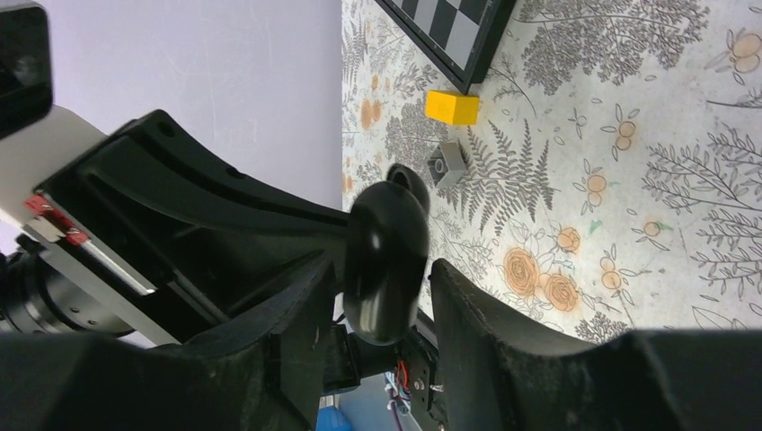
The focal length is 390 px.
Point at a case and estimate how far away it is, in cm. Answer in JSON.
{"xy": [386, 256], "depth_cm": 12.2}
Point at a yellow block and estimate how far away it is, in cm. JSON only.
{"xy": [452, 107], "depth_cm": 33.6}
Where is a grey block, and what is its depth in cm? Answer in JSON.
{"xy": [448, 163], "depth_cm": 35.5}
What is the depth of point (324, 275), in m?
0.124
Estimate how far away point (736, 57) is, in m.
0.173
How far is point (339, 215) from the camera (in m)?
0.173
